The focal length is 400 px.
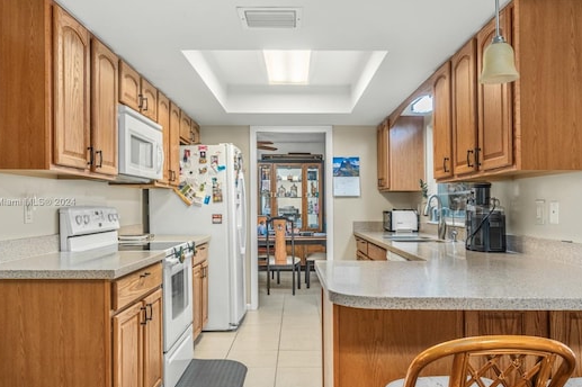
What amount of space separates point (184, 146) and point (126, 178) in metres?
1.09

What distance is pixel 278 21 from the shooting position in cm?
207

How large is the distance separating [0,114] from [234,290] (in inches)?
97.4

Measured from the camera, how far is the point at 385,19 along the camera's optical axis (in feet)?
6.70

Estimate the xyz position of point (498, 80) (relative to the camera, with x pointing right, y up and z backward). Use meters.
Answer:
(0.80, 0.44, -1.57)

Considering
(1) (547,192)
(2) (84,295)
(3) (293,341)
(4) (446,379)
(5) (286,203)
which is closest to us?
(4) (446,379)

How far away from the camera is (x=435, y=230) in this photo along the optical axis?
4.01 meters

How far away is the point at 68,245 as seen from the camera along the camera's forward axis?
7.90 feet

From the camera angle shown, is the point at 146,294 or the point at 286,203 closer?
the point at 146,294

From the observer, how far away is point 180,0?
6.11 ft

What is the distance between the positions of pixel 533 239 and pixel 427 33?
1.27 m

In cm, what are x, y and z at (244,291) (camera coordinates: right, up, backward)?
(-50, -106, -432)

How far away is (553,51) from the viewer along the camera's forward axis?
1.84 meters

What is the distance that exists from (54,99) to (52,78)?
99 millimetres

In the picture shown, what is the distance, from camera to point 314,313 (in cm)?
425

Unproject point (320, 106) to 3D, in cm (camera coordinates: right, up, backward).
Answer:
(30, 89, -416)

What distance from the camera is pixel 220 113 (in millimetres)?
4083

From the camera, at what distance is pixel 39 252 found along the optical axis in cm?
224

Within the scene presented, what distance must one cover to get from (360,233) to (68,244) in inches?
113

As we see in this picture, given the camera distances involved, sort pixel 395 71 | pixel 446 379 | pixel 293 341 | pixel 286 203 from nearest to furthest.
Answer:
1. pixel 446 379
2. pixel 395 71
3. pixel 293 341
4. pixel 286 203

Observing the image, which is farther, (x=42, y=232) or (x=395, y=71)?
(x=395, y=71)

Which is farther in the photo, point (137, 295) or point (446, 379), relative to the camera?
point (137, 295)

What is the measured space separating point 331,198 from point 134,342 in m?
3.06
